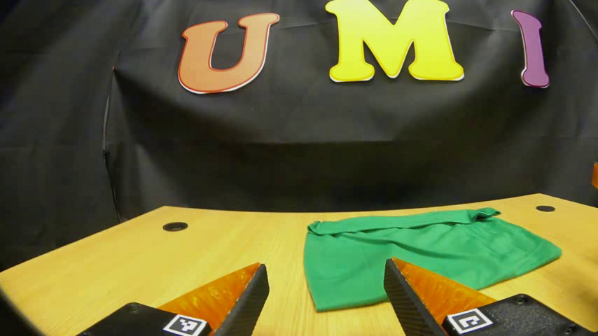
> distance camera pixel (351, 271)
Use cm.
24.7 centimeters
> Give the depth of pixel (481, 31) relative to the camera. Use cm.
33.6 centimeters
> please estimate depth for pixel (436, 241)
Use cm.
28.4 centimeters
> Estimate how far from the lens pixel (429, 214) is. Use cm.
40.0 centimeters
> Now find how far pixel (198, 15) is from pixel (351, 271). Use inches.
34.1 inches
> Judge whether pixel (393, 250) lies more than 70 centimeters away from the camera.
nope
